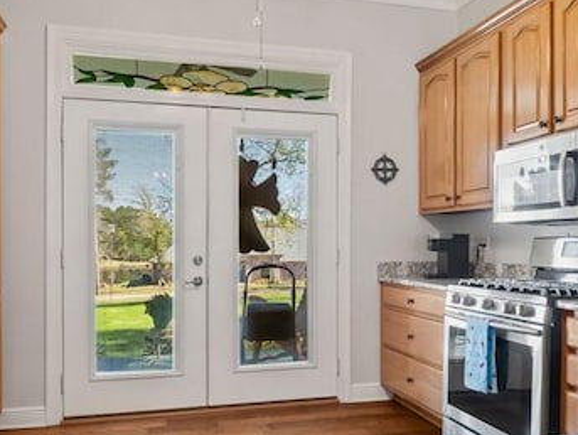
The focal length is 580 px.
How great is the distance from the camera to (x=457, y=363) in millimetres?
3053

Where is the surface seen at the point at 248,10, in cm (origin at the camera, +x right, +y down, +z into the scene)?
(-27, -134, 397)

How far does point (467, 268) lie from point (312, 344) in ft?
3.86

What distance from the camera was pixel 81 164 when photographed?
360 centimetres

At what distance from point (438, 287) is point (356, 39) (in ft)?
6.17

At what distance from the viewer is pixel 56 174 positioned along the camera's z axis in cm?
353

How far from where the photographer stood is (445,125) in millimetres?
3908

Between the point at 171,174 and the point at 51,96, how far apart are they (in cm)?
84

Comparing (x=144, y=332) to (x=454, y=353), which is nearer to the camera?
(x=454, y=353)

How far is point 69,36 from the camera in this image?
3.62 meters

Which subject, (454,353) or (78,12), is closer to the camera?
(454,353)

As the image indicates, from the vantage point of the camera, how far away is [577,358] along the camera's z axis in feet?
7.72

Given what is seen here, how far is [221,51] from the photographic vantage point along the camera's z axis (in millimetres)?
3892

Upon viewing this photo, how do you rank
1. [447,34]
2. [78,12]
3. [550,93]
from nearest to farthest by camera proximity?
[550,93] < [78,12] < [447,34]

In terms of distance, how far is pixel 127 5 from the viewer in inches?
148

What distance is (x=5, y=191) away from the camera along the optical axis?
135 inches

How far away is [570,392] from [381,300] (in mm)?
1780

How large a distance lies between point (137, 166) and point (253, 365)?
1.52m

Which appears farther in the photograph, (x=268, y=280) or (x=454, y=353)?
(x=268, y=280)

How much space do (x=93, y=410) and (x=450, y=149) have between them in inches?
112

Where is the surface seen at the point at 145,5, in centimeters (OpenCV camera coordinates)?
(-91, -131, 378)

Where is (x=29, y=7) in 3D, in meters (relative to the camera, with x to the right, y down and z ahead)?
(-1.56, -1.24, 3.57)

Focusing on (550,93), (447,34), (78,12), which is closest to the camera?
(550,93)
